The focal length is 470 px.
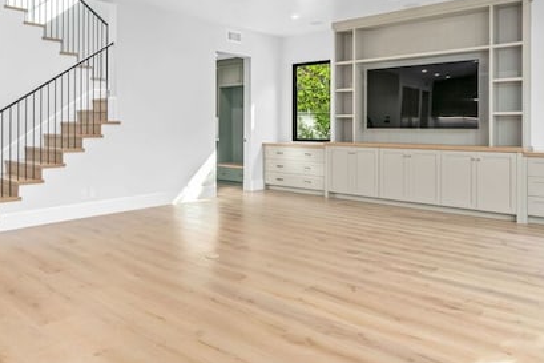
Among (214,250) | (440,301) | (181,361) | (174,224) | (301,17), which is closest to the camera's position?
(181,361)

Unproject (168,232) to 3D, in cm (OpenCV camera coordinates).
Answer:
(-112, 54, 510)

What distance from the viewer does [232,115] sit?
32.4 feet

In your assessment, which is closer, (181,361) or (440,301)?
(181,361)

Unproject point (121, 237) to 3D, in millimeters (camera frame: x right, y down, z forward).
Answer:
(-1540, 567, 4797)

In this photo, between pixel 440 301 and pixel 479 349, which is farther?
pixel 440 301

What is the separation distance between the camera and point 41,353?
2379mm

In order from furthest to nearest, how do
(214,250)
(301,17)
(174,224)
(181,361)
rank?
(301,17) > (174,224) > (214,250) > (181,361)

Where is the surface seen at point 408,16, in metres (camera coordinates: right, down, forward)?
(1.97, -2.39, 6.87)

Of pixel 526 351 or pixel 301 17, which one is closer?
pixel 526 351

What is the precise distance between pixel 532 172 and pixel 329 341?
4.34 meters

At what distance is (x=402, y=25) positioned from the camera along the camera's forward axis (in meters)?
7.20

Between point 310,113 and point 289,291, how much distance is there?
581cm

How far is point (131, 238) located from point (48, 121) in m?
2.72

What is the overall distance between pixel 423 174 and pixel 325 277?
138 inches

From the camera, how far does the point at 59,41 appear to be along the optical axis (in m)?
6.31

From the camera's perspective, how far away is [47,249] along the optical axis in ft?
14.1

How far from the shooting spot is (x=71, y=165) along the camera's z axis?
5.65 m

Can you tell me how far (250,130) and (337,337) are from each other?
599 centimetres

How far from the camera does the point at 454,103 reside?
679cm

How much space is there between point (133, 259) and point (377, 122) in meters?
4.79

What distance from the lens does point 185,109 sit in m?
7.01

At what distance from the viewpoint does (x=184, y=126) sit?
702 centimetres
